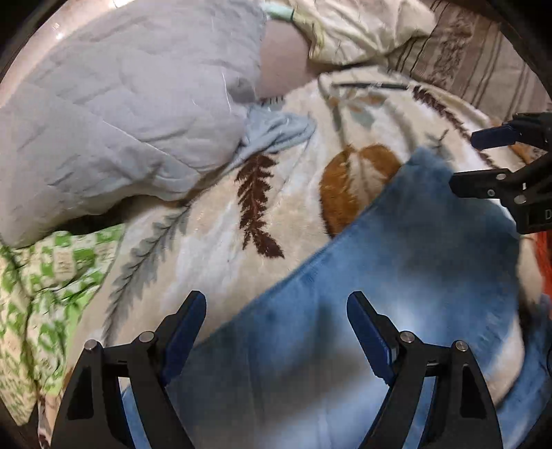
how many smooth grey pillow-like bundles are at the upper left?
there's one.
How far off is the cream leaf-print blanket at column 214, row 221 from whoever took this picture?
Around 19.8 centimetres.
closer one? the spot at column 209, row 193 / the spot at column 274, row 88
It's the spot at column 209, row 193.
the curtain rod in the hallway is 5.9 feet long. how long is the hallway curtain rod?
5.9 feet
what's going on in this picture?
black robot grippers are reaching over a rumpled pile of fabrics, with a blue cloth lying on a cream leaf-print one and a puffy grey bundle behind.
